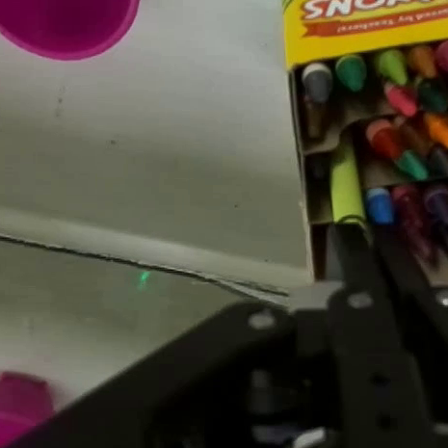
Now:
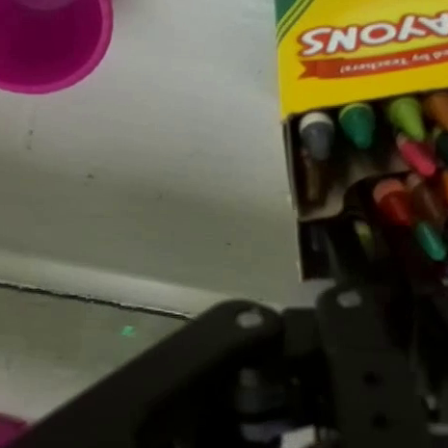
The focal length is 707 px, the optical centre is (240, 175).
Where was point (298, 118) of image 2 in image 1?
[301, 68]
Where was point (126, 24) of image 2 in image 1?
[149, 1]
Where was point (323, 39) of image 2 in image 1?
[322, 6]
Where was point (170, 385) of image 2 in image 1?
on the gripper
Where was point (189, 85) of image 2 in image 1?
[203, 57]
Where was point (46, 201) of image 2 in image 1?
[72, 166]
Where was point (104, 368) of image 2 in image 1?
[121, 328]
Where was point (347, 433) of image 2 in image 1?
on the gripper
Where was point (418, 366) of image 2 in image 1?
on the gripper
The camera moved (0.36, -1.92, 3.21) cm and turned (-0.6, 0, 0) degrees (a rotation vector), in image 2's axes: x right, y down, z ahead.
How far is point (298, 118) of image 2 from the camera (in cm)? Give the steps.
Match in image 1: (301, 68)
Lens distortion: small
With the camera's turn undone = (301, 68) rotated by (0.6, 0, 0) degrees = (301, 60)
Shift in y = 60 − 118 = -58 px
Pixels from centre = 60 − 175 = -115 px
Depth = (focal length × move down − pixels from centre × move ahead) / shift = (707 × (-1.92) − (-115) × 3.21) / (-58) = (-1357.44 − (-369.15)) / (-58) = -988.29 / (-58) = 17.0 cm
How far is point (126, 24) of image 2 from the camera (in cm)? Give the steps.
Match in image 1: (149, 1)
Lens distortion: small
With the camera's turn undone = (149, 1) rotated by (0.6, 0, 0) degrees = (149, -7)
Shift in y = -7 − 24 = -31 px
Pixels from centre = -7 − 175 = -182 px
Depth = (focal length × move down − pixels from centre × move ahead) / shift = (707 × (-1.92) − (-182) × 3.21) / (-31) = (-1357.44 − (-584.22)) / (-31) = -773.22 / (-31) = 24.9 cm
